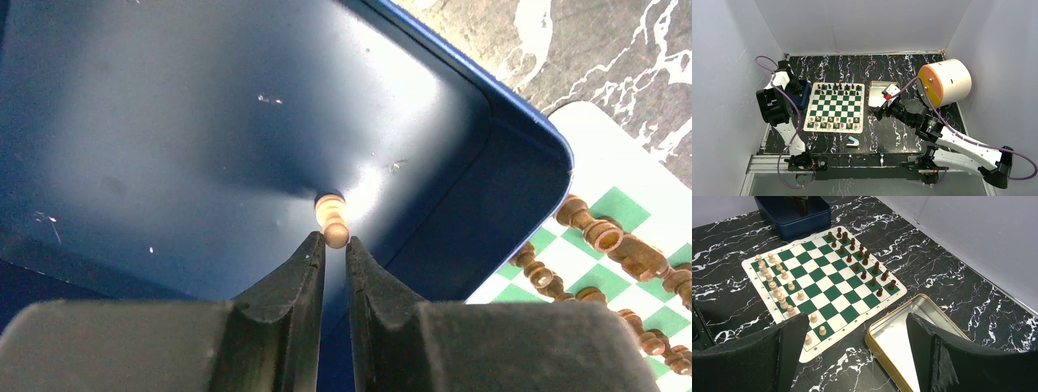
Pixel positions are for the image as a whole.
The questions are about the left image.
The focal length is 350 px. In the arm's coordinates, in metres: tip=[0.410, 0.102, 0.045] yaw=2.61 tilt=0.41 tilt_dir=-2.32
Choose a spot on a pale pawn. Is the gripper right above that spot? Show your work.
Pale pawn: pixel (331, 219)
Spot straight below the gripper: (334, 241)
Error right in the picture ≈ 0.000 m
Error up in the picture ≈ 0.007 m
Picture right, in the arm's axes = (cos(yaw), sin(yaw)) = (cos(2.61), sin(2.61)) = (-0.862, 0.507)
Picture up, in the arm's axes = (-sin(yaw), cos(yaw)) = (-0.507, -0.862)
Move = error right × picture right + error up × picture up = 0.000 × (-0.862, 0.507) + 0.007 × (-0.507, -0.862) = (-0.004, -0.006) m
Goal = tip + move = (0.410, 0.102) + (-0.004, -0.006) = (0.406, 0.096) m
Distance to move = √((-0.004)² + (-0.006)²) = 0.007 m
Lined up (within 0.02 m)? 0.007 < 0.02, so yes
